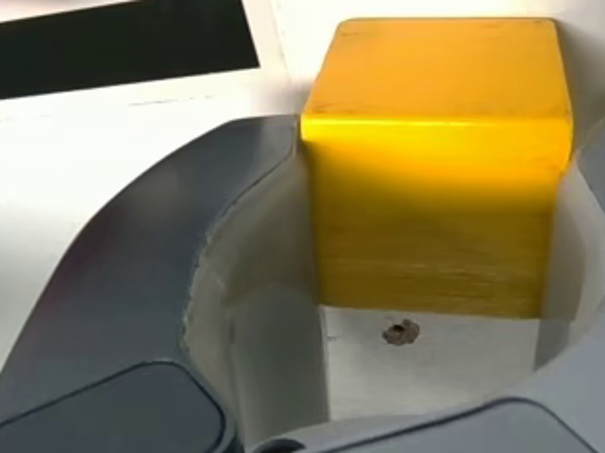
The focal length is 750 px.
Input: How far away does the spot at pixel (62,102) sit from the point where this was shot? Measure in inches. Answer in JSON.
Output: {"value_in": 7}
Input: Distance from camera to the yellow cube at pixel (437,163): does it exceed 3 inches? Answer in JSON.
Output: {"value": true}
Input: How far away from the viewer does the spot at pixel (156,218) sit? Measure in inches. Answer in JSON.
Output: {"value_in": 4}
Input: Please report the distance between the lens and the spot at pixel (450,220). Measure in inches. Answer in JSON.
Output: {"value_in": 4}
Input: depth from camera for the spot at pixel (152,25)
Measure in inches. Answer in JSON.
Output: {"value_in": 6}
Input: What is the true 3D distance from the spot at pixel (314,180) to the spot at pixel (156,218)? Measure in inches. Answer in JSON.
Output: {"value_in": 1}
